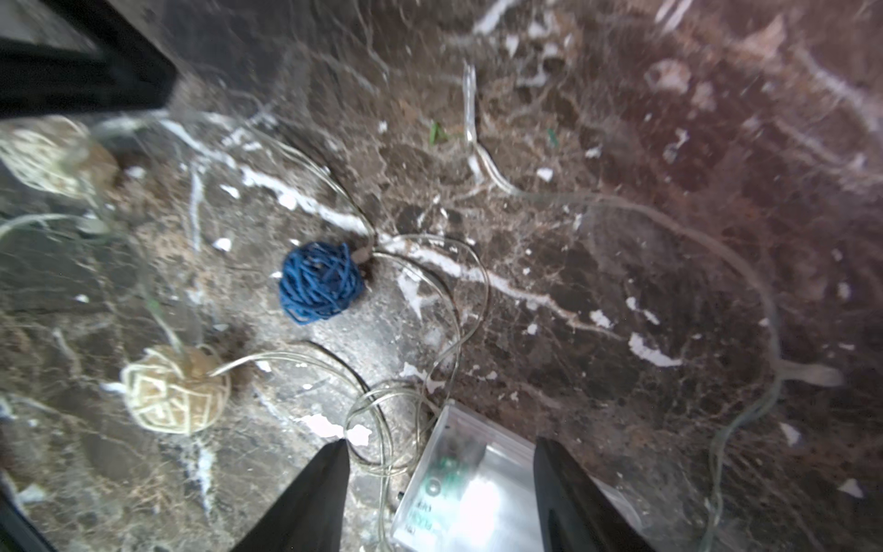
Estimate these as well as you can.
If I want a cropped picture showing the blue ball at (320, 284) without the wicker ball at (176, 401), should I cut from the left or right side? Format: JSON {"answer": "left"}
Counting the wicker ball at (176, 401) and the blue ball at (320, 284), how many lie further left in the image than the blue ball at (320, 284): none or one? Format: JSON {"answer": "one"}
